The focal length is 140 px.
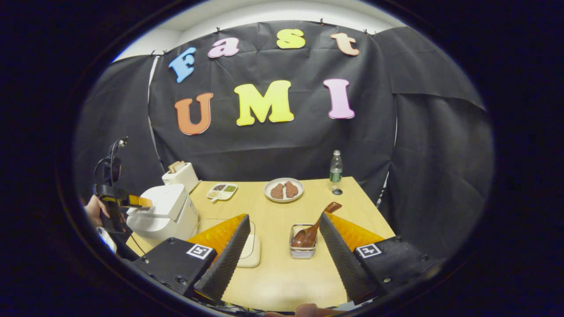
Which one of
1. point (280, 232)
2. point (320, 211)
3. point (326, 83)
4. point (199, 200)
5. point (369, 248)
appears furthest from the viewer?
point (326, 83)

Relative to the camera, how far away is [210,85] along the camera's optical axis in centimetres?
73.6

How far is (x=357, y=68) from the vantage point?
689 mm

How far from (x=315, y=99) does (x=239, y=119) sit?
0.500m

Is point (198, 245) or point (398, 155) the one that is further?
point (398, 155)

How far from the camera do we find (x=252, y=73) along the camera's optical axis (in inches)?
29.05

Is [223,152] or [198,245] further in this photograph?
[223,152]

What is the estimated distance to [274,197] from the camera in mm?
657

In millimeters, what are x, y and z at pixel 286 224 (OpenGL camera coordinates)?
(14, -270, -493)

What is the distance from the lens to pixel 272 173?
36.88 inches

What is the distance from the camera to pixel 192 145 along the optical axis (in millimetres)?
866

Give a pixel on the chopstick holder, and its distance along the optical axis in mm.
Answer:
[302, 246], 308 mm

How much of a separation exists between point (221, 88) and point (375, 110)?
1.062 m

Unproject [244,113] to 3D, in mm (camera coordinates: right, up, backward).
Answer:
(-245, 347, -830)

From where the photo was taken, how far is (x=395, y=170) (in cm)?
82.1

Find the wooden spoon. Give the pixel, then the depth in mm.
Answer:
(315, 226), 332 mm

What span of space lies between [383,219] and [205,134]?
113.3 cm

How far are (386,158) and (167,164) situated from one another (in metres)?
1.668

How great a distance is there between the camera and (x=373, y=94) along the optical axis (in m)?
0.750
